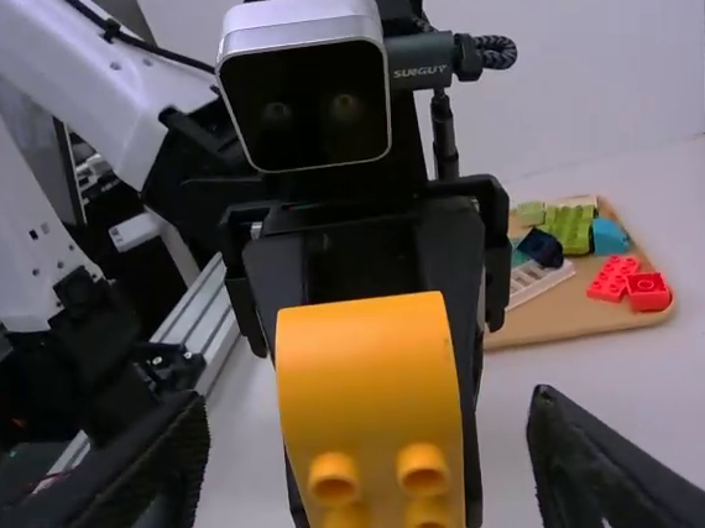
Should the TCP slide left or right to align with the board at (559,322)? right
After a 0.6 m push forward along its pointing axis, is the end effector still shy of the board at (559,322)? nope
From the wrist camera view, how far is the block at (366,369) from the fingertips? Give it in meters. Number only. 0.015
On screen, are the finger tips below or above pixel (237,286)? below
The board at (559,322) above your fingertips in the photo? yep
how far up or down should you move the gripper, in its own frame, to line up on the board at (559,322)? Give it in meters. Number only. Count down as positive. 0.209
